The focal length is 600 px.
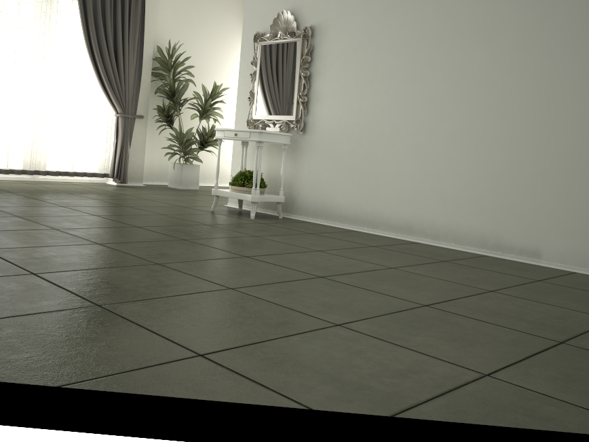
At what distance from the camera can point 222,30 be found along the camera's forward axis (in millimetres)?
9356

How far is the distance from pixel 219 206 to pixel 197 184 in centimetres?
229

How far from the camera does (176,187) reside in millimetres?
8359

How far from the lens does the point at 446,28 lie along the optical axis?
456 centimetres

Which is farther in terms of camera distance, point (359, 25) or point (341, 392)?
point (359, 25)

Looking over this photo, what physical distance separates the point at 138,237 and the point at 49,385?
93.7 inches

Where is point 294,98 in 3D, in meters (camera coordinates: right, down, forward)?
(0.00, -1.16, 5.64)

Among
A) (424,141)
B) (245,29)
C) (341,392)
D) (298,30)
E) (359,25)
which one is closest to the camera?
(341,392)

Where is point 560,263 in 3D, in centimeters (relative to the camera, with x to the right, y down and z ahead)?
(178, 28, 401)

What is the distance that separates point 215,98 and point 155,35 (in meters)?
1.26

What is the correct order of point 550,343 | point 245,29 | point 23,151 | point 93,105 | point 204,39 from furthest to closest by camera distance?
point 204,39, point 93,105, point 23,151, point 245,29, point 550,343

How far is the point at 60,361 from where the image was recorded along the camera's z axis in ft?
5.39

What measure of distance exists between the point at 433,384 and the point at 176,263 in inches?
68.0

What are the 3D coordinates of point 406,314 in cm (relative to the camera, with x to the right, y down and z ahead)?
(45, 38, 245)

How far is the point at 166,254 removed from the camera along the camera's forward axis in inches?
131

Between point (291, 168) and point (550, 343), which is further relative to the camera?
point (291, 168)

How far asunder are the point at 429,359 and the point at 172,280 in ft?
4.14

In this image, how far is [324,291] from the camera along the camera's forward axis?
2.74m

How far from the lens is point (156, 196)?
271 inches

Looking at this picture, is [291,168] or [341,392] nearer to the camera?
[341,392]

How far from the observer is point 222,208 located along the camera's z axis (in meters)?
6.12

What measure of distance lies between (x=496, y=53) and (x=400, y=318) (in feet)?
8.85

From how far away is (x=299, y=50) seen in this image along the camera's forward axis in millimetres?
5580
